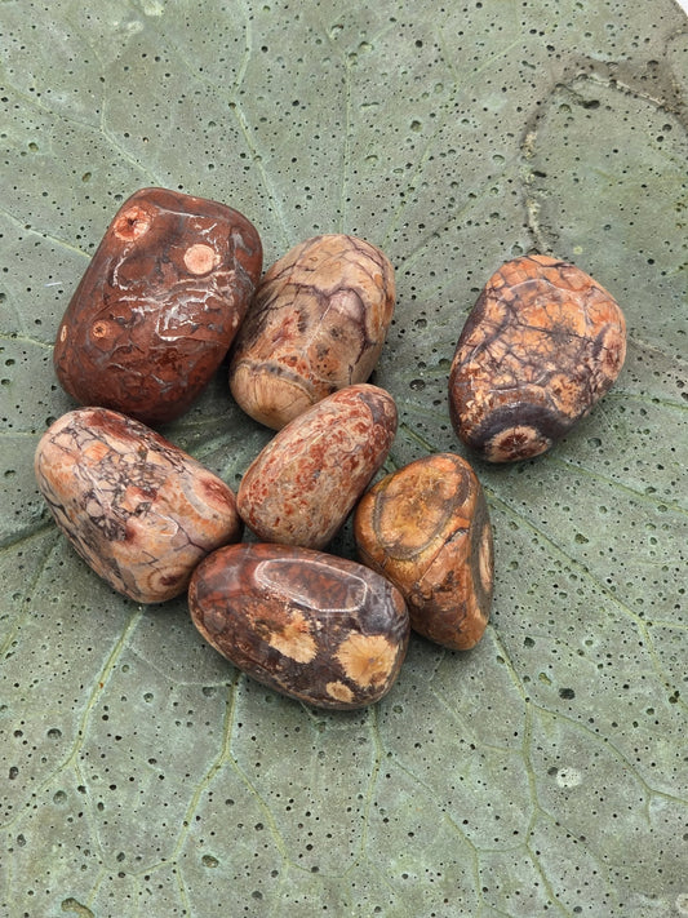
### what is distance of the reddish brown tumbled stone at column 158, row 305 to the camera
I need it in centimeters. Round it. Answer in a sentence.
The depth of the reddish brown tumbled stone at column 158, row 305 is 21 centimeters.

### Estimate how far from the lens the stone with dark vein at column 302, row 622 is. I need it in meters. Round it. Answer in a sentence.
The stone with dark vein at column 302, row 622 is at a depth of 0.20 meters.

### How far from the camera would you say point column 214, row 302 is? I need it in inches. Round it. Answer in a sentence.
The z-distance from the camera to point column 214, row 302 is 8 inches.

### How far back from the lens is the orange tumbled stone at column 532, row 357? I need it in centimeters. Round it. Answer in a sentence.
Along the camera's viewing axis, the orange tumbled stone at column 532, row 357 is 21 centimeters out.

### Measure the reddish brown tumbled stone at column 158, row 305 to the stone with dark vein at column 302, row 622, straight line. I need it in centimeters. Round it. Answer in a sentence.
The real-world distance between the reddish brown tumbled stone at column 158, row 305 and the stone with dark vein at column 302, row 622 is approximately 4 centimeters.

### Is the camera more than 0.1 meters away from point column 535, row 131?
Yes

